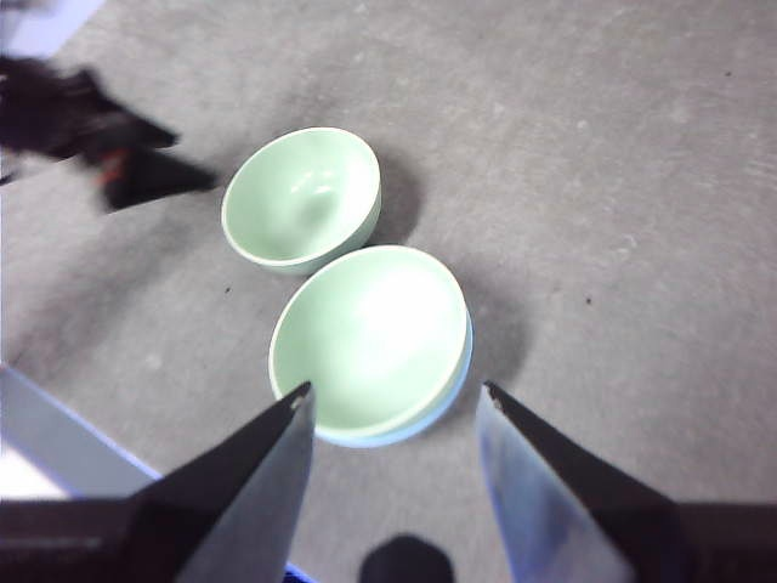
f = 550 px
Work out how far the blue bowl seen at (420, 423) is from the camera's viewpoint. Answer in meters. I'd say 0.328 metres.
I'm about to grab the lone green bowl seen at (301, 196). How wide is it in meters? About 0.136 metres across.
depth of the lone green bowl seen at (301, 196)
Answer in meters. I'd say 0.502 metres.
